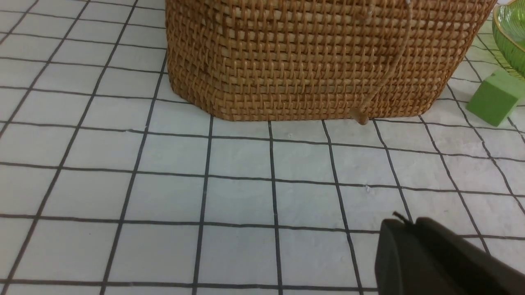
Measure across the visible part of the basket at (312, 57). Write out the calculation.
True span: about 24.8 cm
Edge pixels: (167, 62), (460, 62)
Span in pixels = 460 - 167 = 293 px
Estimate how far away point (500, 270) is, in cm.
8.5
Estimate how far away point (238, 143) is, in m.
0.29
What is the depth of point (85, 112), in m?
0.30
